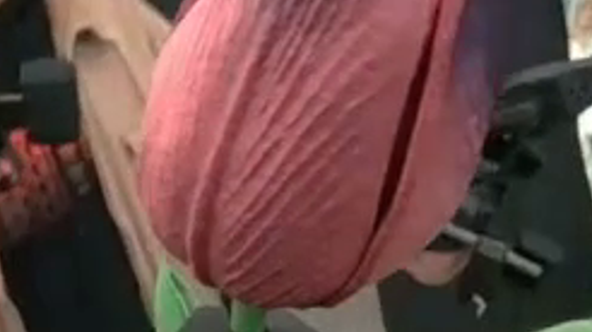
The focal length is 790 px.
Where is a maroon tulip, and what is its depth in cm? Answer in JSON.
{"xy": [311, 61], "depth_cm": 8.9}
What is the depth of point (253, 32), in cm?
9.0
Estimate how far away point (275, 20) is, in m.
0.089
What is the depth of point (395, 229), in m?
0.094
